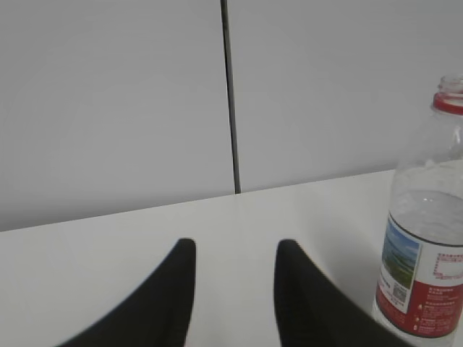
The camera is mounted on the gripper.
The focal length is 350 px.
**Question:** Should the end effector go left or right so it's aligned with the bottle? Tell me briefly.
**Answer:** Relative to my fingers, the bottle is on my right.

**Question:** With 20 cm more along my pointing direction, would I still be short of the bottle? Write 1 for yes and 0 for no.
**Answer:** 0

